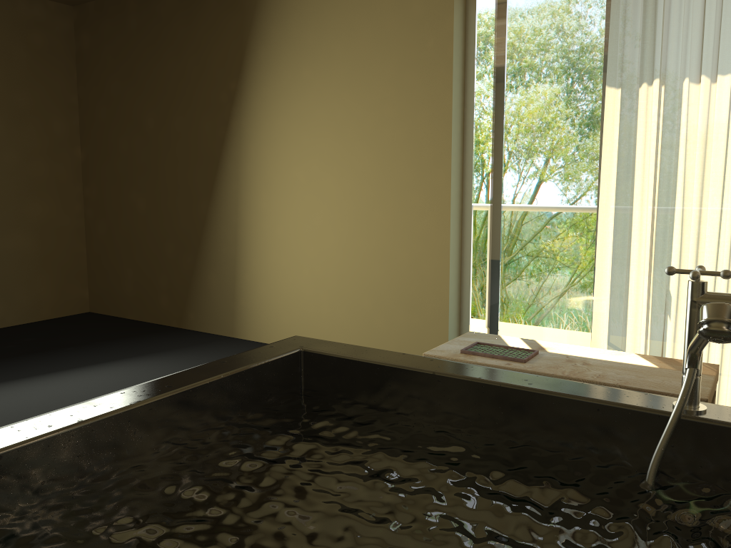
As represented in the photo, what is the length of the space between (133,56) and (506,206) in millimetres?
3290

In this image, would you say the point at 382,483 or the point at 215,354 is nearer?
the point at 382,483

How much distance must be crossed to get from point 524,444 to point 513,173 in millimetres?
2617

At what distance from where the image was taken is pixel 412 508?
3.25 ft

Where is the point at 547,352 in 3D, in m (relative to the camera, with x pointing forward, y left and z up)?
(2.81, -0.81, -0.39)

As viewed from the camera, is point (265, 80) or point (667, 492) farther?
point (265, 80)

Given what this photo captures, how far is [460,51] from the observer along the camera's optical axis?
144 inches

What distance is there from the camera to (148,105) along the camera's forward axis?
5.02m

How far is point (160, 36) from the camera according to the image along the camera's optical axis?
4.86 metres

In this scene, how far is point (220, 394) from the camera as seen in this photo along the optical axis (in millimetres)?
1299

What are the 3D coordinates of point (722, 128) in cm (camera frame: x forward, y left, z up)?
(288, -163, 62)

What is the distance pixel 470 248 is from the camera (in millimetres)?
3821

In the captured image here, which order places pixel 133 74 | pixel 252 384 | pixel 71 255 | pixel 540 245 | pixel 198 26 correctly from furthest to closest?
pixel 71 255, pixel 133 74, pixel 198 26, pixel 540 245, pixel 252 384

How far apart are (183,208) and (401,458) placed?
412cm

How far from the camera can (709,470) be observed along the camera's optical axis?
3.48 feet

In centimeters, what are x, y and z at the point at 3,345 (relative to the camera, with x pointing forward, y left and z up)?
(453, 259, -58)

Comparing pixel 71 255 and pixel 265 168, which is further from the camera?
pixel 71 255

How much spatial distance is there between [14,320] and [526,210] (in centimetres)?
417

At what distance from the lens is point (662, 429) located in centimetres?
109

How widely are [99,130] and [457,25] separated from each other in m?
3.32

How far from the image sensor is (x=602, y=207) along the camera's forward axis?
126 inches

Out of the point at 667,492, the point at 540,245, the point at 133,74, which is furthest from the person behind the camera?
the point at 133,74

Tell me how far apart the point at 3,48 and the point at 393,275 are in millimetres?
3635
